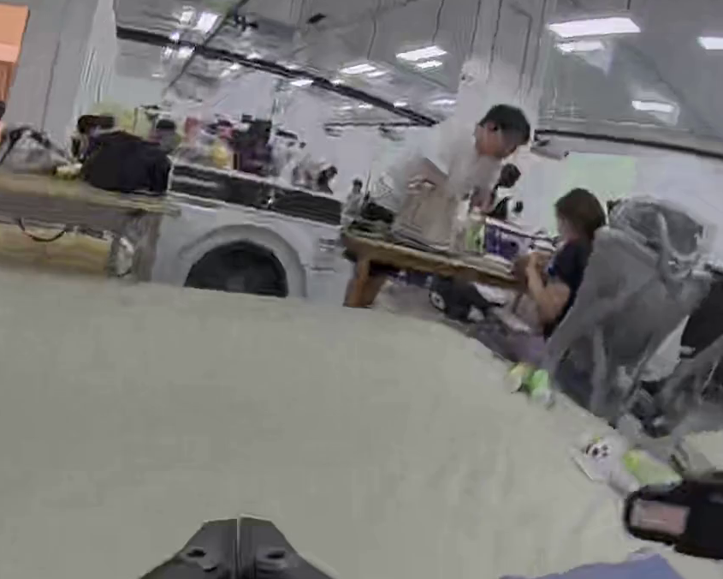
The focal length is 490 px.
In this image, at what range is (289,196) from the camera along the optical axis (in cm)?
149.6

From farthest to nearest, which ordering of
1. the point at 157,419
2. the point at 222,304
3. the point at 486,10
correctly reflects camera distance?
1. the point at 486,10
2. the point at 222,304
3. the point at 157,419

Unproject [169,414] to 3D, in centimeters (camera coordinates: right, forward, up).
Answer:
(-22.2, 52.9, -14.9)

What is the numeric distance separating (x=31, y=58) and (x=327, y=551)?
632.3 centimetres

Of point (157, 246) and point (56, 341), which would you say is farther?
point (157, 246)

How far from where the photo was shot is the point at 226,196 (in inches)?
55.06

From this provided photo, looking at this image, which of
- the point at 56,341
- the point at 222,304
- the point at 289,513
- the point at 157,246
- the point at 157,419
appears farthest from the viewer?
the point at 157,246

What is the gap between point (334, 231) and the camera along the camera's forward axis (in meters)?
1.604

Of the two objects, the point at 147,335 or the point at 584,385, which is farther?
the point at 584,385

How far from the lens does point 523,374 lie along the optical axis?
3.586ft

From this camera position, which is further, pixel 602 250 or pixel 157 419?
pixel 602 250

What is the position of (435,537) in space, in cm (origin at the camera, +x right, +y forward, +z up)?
(9.0, 47.7, -25.7)

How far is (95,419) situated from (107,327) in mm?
294

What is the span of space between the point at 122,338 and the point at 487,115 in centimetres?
199.1

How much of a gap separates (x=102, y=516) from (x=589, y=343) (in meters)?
1.484

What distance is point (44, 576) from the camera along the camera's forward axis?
0.250 m

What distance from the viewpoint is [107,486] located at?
37.1 centimetres

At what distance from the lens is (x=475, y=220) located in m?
2.043

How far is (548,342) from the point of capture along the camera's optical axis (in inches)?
61.30

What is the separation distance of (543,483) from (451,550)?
0.896 feet

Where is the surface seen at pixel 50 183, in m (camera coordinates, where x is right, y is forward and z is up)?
(-0.792, 1.068, 0.290)

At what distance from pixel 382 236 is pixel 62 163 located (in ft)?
3.575

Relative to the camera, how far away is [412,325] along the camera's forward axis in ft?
4.562
